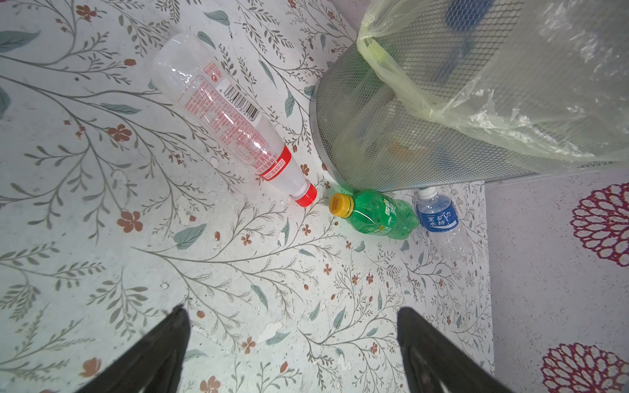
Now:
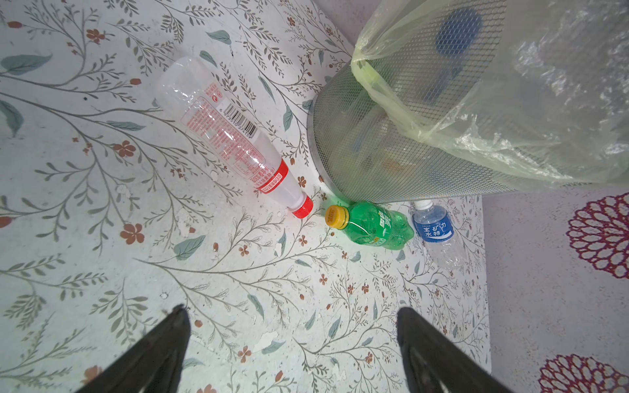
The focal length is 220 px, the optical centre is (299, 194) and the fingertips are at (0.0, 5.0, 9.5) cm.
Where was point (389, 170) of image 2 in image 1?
[396, 155]
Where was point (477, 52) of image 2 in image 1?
[496, 21]
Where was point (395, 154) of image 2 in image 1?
[403, 137]
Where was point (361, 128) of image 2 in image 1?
[367, 111]
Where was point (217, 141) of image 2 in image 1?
[217, 125]
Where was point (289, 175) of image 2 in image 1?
[292, 162]
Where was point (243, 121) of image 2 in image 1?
[244, 103]
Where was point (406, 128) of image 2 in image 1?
[416, 108]
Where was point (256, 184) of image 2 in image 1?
[258, 170]
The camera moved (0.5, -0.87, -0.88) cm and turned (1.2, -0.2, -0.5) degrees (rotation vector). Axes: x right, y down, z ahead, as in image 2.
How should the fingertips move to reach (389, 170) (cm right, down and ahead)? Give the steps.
In image 1: (396, 155)
Lens distortion: small
With the camera's turn undone = (396, 155) rotated by (-1.2, 0.2, 0.5) degrees = (397, 161)
Shift in y = 161 - 170 = -9 px, too small to triangulate
Depth by eye ~ 25.7 cm
Right of the camera = (x - centre x) * depth / focal length = (389 - 299) * 25.7 / 220 = 10.5 cm
Down from the camera = (y - centre y) * depth / focal length = (170 - 194) * 25.7 / 220 = -2.8 cm
Offset = (right, down, depth) - fingertips = (10.5, -2.8, 25.7) - (0.0, 5.0, 9.5) = (10.5, -7.8, 16.2) cm
Would the fingertips close on that exact spot? no
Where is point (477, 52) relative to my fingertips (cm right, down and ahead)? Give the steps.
In image 1: (496, 21)
Lens distortion: small
With the camera's turn undone = (496, 21) rotated by (-1.2, 0.2, 0.5) degrees = (496, 30)
Shift in y = 30 - 52 = -22 px
Pixels from centre = 30 - 194 = -164 px
Depth = (focal length * move down - pixels from centre * move ahead) / shift = (220 * (-0.87) - (-164) * (-0.88)) / (-22) = (-191.4 - 144.32) / (-22) = -335.72 / (-22) = 15.3 cm
Right of the camera ~ 12.5 cm
Down from the camera ~ -9.3 cm
Offset = (right, down, depth) - fingertips = (12.5, -9.3, 15.3) - (0.0, 5.0, 9.5) = (12.5, -14.3, 5.8) cm
Would the fingertips close on that exact spot? no
